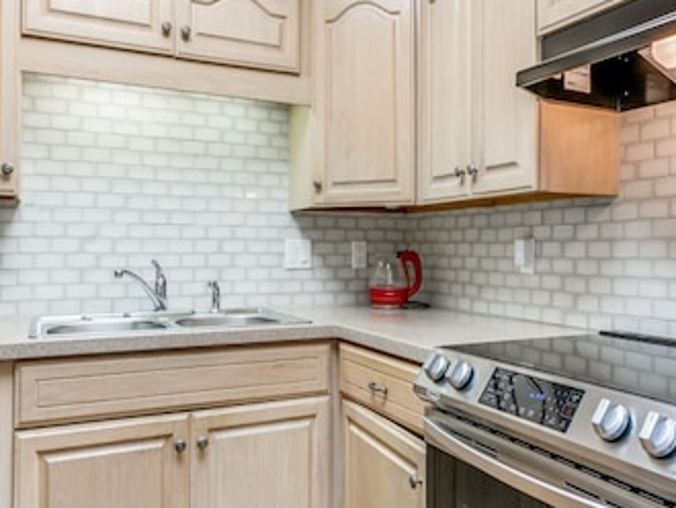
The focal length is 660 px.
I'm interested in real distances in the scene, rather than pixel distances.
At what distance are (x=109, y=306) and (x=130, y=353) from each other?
25.8 inches

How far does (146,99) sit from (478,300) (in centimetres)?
149

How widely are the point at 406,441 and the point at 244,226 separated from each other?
4.26 ft

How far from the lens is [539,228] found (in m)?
2.22

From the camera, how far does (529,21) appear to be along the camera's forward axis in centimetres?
176

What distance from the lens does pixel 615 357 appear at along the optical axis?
4.89 ft

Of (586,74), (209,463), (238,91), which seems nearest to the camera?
(586,74)

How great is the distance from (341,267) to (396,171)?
27.0 inches

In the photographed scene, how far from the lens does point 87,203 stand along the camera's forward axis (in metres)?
2.48

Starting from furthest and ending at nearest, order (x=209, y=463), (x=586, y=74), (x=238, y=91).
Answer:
(x=238, y=91) > (x=209, y=463) > (x=586, y=74)

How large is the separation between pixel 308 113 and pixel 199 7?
1.78ft

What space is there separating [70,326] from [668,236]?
192 cm

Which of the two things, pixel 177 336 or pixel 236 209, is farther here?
pixel 236 209

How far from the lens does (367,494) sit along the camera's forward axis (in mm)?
1963

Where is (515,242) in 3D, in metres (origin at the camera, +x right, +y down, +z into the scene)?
(0.64, -0.04, 2.31)

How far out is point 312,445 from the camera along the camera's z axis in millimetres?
2139

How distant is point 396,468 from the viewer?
179cm

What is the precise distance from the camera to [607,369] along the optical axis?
1334 mm

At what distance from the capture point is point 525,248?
89.0 inches

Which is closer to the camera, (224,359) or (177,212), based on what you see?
(224,359)

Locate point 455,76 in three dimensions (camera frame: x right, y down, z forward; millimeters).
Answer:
(389, -581, 2103)

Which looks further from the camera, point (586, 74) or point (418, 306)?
point (418, 306)

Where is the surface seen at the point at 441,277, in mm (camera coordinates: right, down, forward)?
(447, 98, 2784)
